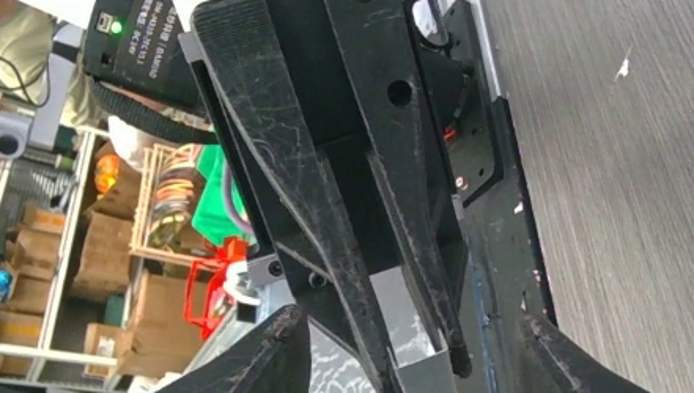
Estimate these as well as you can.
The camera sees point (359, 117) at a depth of 211 mm.
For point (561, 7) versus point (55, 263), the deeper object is point (55, 263).
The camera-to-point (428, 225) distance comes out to 178 mm.
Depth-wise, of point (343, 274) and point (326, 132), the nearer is point (343, 274).
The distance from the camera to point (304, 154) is 189 mm.
